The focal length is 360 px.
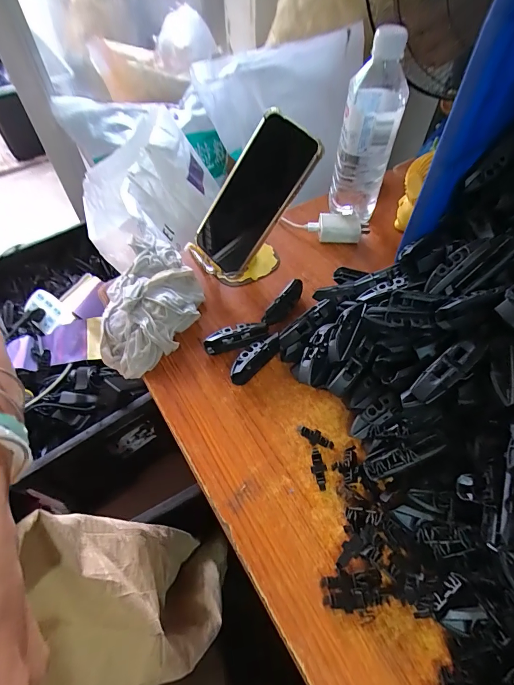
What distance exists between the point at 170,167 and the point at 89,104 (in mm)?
412

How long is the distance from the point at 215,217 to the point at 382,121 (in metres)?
0.220

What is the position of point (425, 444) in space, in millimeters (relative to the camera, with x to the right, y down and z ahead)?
(144, 87, 308)

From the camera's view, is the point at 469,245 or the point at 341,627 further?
the point at 469,245

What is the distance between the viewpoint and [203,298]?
42.1cm

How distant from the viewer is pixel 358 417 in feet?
1.085

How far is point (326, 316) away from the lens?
38.4 cm

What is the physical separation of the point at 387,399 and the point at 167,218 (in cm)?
57.4

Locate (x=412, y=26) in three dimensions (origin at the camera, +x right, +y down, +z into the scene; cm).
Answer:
(20.7, -42.2, 48.2)

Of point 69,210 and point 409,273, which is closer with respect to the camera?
point 409,273

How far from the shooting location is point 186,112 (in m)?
0.958

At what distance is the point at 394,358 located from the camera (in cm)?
32.7

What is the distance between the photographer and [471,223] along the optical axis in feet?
1.146

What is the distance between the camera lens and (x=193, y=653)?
370 millimetres

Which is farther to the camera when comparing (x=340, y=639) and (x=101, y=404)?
(x=101, y=404)

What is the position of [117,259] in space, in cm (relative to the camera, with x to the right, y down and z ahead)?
(-20.7, -12.3, 53.4)

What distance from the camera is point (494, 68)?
27.5 cm

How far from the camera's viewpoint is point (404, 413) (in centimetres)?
32.0

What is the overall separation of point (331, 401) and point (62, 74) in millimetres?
2145

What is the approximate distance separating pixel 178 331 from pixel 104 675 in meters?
0.291

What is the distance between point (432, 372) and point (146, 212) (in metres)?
0.587

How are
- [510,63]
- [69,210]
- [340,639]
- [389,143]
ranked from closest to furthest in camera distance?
[340,639], [510,63], [389,143], [69,210]

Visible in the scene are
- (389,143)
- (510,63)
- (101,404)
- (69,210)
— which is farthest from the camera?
(69,210)
